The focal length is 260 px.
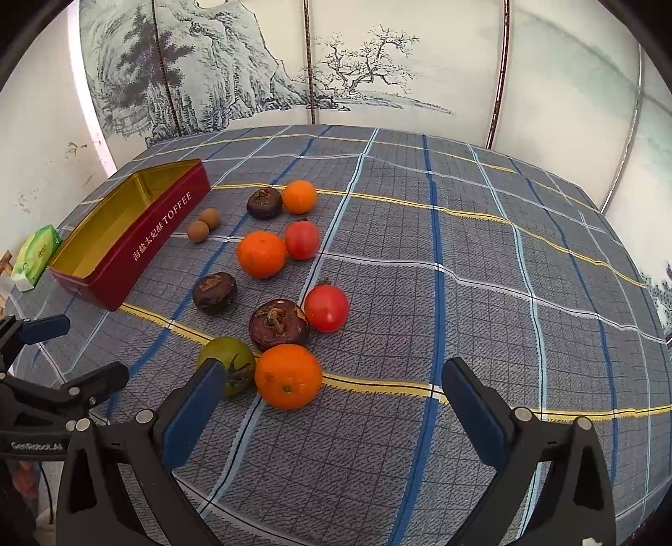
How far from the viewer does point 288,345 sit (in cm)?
14.1

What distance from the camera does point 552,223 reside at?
0.272 m

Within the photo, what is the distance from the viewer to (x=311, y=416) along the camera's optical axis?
5.62 inches

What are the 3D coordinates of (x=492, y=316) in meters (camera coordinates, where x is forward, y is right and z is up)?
(0.185, 0.131, -0.026)

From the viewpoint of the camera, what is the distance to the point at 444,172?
0.349 meters

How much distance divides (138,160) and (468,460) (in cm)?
92.2

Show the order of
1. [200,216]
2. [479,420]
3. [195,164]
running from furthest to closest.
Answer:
[195,164]
[200,216]
[479,420]

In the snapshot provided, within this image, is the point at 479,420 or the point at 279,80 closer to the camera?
the point at 479,420

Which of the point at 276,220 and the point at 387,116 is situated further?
the point at 387,116

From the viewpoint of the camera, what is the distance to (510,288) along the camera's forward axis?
0.652 ft

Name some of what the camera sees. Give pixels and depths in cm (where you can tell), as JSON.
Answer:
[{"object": "cloth", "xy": [524, 272], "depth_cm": 21.4}, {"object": "green tomato", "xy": [226, 357]}, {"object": "painted folding screen", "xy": [337, 75], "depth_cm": 51.0}]

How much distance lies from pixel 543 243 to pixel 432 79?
50.5 centimetres

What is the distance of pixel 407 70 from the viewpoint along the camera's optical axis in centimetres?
45.2

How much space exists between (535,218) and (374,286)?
11.12 inches

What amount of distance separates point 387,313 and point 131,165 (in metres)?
0.807

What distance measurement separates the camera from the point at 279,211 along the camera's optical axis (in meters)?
0.281

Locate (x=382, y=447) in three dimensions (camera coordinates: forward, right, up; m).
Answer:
(0.127, 0.028, -0.094)

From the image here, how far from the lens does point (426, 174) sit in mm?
339
